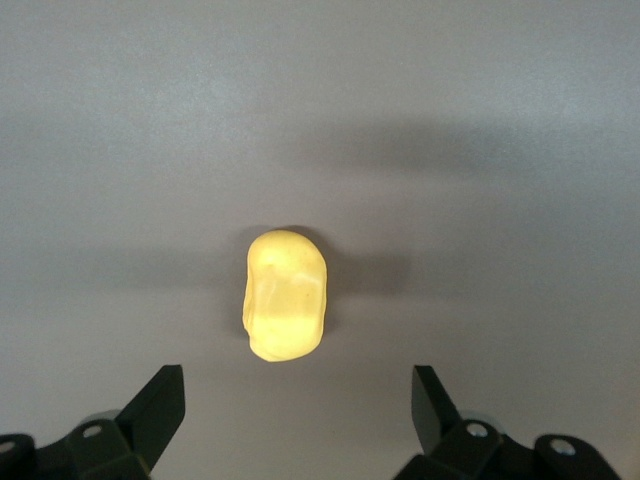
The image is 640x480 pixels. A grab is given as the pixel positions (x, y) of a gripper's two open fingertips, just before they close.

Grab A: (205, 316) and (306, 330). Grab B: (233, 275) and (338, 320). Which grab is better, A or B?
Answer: B

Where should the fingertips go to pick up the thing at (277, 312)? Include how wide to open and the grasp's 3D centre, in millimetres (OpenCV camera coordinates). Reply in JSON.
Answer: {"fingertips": [[234, 282], [341, 295]], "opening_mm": 73, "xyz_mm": [-24, 31, 264]}

